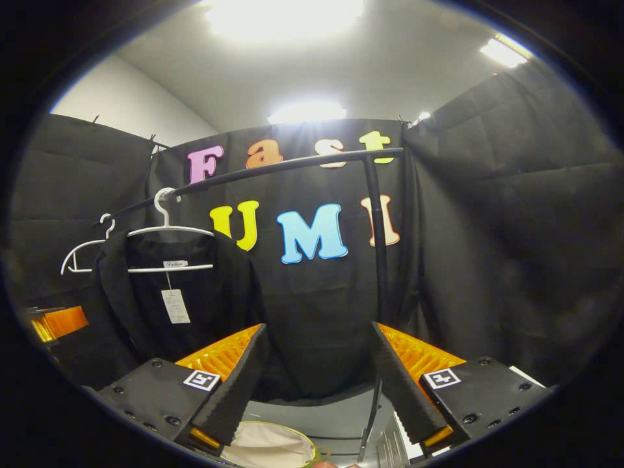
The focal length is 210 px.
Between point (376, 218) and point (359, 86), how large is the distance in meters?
2.905

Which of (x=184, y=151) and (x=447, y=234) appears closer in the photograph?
(x=447, y=234)

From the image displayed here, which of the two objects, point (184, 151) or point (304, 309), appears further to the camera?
point (184, 151)

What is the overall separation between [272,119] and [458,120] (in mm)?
2973

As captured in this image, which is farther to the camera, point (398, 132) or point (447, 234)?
point (398, 132)

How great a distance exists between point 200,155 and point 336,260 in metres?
1.200

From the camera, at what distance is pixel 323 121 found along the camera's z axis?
4.006 ft

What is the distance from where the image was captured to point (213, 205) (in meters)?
1.145

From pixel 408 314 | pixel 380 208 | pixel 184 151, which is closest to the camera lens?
pixel 380 208

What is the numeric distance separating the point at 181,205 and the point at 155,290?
3.322 ft

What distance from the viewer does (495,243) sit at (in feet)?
1.717

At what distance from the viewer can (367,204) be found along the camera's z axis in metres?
1.039

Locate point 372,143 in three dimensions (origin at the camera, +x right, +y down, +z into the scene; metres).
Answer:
(0.368, -0.630, 1.130)

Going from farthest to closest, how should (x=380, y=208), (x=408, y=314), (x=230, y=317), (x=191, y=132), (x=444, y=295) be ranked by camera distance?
(x=191, y=132), (x=408, y=314), (x=444, y=295), (x=230, y=317), (x=380, y=208)

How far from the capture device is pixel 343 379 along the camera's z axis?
86.7 centimetres

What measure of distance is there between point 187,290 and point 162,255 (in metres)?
0.106

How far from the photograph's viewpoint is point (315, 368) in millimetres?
872

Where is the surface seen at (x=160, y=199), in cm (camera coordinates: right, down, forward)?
(-33.7, -8.9, 36.5)

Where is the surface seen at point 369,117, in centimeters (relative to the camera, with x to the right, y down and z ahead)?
(92.1, -218.1, 281.8)

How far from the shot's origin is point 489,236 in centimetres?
55.6

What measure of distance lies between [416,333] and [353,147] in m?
1.262

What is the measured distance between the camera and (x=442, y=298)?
74.3 cm

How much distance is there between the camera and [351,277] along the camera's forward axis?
974 mm
